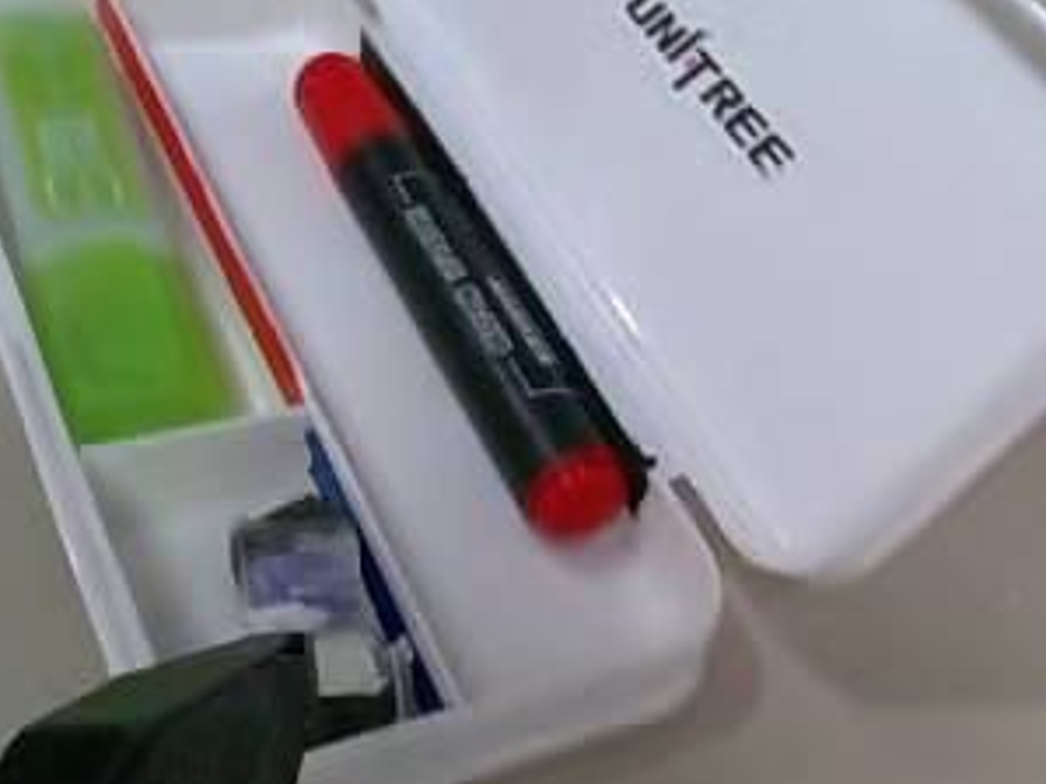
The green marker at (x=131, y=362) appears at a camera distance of 22 cm.
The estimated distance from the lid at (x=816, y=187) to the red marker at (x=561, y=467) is 6 cm.
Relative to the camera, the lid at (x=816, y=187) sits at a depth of 22 cm.
